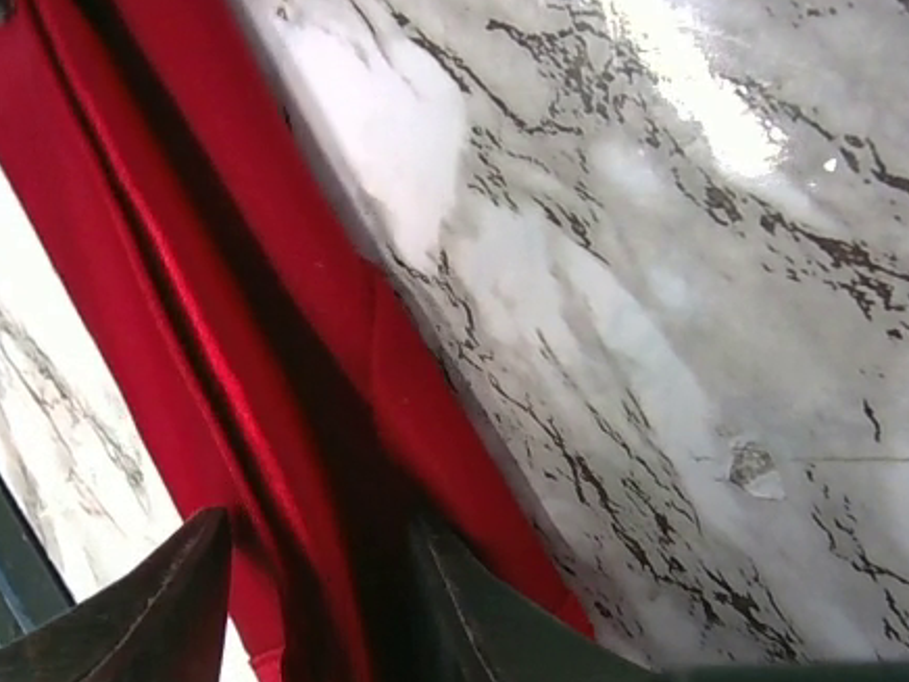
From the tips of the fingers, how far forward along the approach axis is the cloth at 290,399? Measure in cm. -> 1.4 cm.
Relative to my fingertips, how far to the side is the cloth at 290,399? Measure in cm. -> 0.4 cm left.
